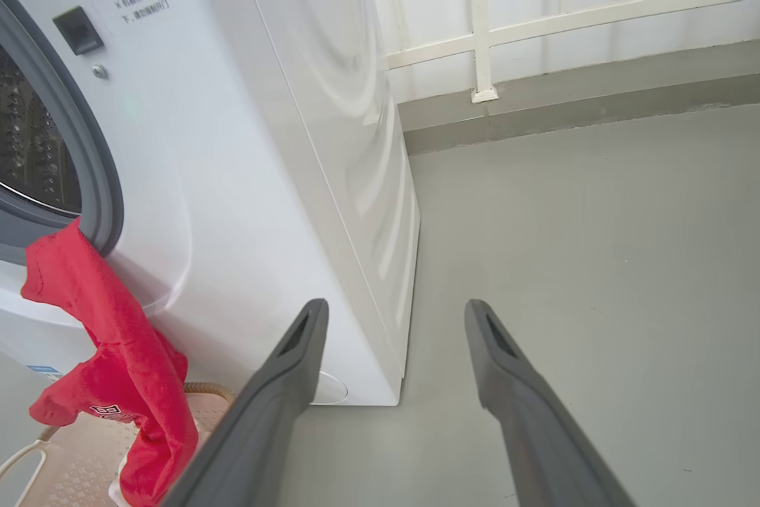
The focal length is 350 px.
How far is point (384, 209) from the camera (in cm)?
46.1
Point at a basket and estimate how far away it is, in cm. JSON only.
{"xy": [84, 448], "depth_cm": 43.3}
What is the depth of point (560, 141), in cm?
87.3
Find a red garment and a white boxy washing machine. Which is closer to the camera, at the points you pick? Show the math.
Red garment: pixel (121, 386), depth ≈ 34.6 cm
White boxy washing machine: pixel (184, 120), depth ≈ 21.0 cm
Depths: 21.0 < 34.6
Closer to the camera: white boxy washing machine
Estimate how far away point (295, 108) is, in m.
0.24
